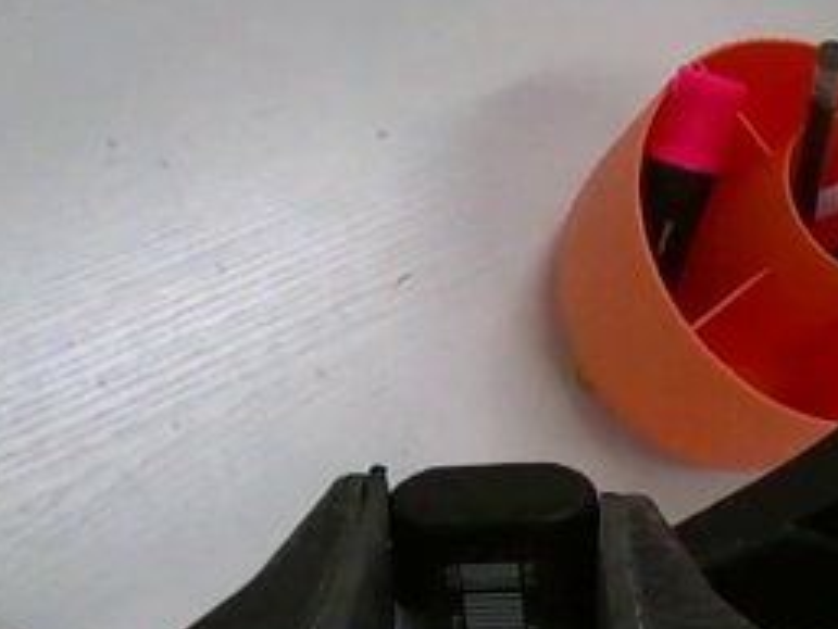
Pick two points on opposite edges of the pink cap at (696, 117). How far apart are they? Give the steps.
Actual span ≈ 3.4 cm
Endpoints: (680, 168), (712, 72)
Span in the image = √((712 - 680)² + (168 - 72)²) = 101 px
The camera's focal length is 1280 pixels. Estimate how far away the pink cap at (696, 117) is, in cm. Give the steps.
Distance from the camera = focal length · actual span / span in the image = 1280 · 3.4 / 101 = 43.1 cm
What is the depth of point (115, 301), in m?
0.439
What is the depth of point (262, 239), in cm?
46.7
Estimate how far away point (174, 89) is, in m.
0.472
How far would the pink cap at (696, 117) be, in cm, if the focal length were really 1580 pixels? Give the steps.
Distance from the camera = focal length · actual span / span in the image = 1580 · 3.4 / 101 = 53.2 cm
